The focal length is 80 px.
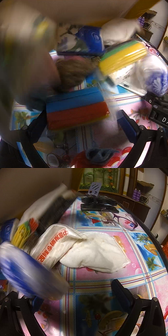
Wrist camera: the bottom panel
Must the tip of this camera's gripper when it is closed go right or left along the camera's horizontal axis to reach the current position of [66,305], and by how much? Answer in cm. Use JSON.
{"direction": "left", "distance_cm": 1.9}

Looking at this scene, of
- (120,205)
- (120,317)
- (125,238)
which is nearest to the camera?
(120,317)

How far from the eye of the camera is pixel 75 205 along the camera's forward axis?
12.89 inches

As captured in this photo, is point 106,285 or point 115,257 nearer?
point 106,285

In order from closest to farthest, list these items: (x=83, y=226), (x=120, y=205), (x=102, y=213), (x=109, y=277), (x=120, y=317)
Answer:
(x=120, y=317), (x=109, y=277), (x=83, y=226), (x=102, y=213), (x=120, y=205)

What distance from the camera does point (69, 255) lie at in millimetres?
126

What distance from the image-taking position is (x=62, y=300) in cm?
9.6

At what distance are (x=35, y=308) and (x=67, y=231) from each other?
111 millimetres

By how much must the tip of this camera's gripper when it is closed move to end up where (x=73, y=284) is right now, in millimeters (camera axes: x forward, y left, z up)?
(-13, 11, -4)

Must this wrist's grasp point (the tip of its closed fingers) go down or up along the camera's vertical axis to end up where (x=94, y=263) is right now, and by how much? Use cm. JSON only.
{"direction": "up", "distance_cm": 2.8}

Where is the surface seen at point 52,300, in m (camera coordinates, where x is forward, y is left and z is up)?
(0.094, 0.047, -0.072)

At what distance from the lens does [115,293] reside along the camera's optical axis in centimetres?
9.4

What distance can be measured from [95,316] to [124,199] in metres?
1.454

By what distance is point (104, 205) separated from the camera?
320 millimetres

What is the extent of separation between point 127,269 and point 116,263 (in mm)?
28

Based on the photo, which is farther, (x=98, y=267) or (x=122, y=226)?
(x=122, y=226)

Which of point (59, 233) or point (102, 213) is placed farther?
point (102, 213)

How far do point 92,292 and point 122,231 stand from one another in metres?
0.182

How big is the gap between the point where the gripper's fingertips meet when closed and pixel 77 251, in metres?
0.047

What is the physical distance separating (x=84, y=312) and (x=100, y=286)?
0.047 metres

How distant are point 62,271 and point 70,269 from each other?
14 mm

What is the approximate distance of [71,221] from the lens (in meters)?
0.228

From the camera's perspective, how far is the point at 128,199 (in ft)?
3.038

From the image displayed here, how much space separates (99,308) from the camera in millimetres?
90

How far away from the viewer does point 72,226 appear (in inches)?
8.27

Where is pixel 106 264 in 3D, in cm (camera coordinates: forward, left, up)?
(12.3, -3.6, -1.9)

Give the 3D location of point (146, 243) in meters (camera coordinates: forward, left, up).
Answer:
(0.175, -0.180, 0.028)
